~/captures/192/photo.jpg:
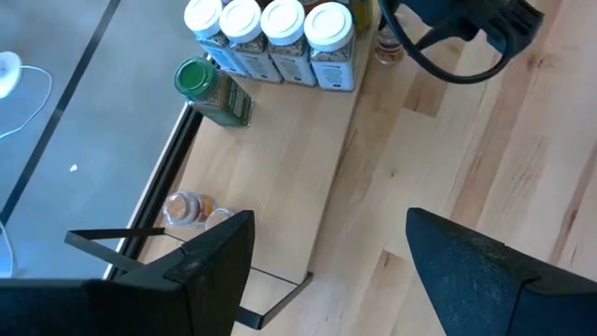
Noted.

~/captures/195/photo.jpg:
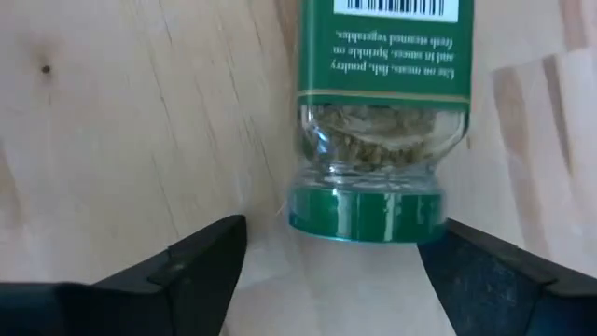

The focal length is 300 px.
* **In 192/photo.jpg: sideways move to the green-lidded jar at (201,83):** Left by 108 mm
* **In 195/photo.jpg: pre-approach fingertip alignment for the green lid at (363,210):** Right by 5 mm and up by 22 mm
